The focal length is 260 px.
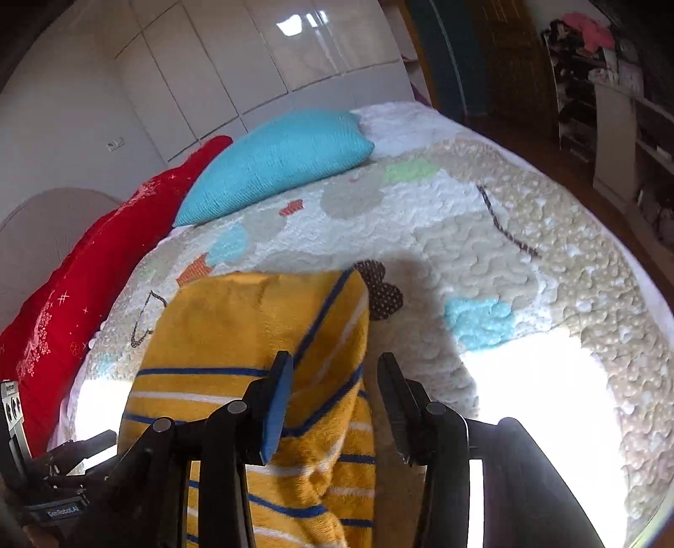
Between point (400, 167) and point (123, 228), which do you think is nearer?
point (400, 167)

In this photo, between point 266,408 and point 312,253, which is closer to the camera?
point 266,408

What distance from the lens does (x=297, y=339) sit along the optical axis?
162 mm

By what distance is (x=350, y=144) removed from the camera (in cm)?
37.5

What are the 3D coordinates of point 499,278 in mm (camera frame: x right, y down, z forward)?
(137, -10, 181)

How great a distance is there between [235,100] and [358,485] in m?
2.186

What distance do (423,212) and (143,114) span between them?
2531 mm

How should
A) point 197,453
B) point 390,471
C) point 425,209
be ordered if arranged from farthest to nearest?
point 425,209 → point 390,471 → point 197,453

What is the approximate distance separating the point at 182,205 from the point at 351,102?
5.319 ft

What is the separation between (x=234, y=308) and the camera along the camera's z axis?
0.197 m

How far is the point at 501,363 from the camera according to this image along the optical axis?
0.141 meters

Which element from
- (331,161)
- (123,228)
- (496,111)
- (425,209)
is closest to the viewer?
(425,209)

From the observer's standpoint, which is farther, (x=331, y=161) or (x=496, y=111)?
(x=496, y=111)

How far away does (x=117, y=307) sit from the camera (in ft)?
1.503

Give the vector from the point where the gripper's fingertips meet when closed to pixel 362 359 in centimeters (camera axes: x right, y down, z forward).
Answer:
(1.6, 0.4, 1.9)

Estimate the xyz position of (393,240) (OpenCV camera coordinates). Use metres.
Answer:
(0.063, -0.052, 0.260)

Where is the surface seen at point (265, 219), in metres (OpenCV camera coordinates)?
(-0.108, -0.115, 0.398)

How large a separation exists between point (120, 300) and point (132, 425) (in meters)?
0.488

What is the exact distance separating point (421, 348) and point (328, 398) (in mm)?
80

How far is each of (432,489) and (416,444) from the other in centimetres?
2.2

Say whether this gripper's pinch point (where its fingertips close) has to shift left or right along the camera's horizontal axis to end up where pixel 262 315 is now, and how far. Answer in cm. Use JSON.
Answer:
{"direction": "left", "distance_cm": 5.2}

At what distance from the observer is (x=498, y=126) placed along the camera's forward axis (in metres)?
1.718

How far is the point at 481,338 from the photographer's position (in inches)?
6.27

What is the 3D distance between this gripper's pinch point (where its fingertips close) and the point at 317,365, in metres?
0.023

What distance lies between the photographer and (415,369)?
167 millimetres

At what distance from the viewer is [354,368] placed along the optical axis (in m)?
0.143

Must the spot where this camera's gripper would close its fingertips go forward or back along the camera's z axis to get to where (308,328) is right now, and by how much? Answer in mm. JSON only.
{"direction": "forward", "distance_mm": 36}
